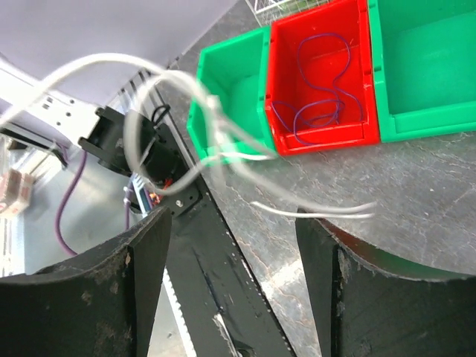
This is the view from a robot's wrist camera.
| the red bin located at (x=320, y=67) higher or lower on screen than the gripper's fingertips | higher |
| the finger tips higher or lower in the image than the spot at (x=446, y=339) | higher |
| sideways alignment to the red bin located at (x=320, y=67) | right: 128 mm |
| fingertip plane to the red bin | 310 mm |
